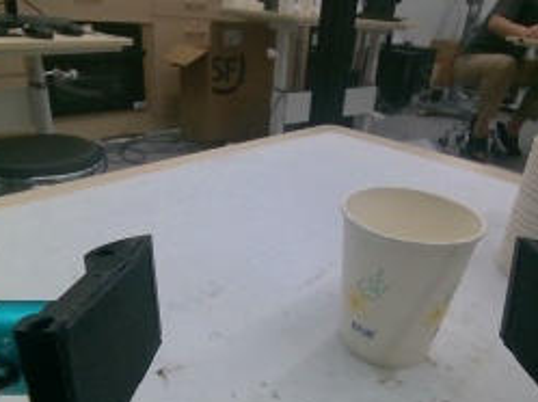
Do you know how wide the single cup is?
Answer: approximately 6.1 cm
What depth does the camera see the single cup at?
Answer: approximately 21.9 cm
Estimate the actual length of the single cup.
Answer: approximately 9.8 cm
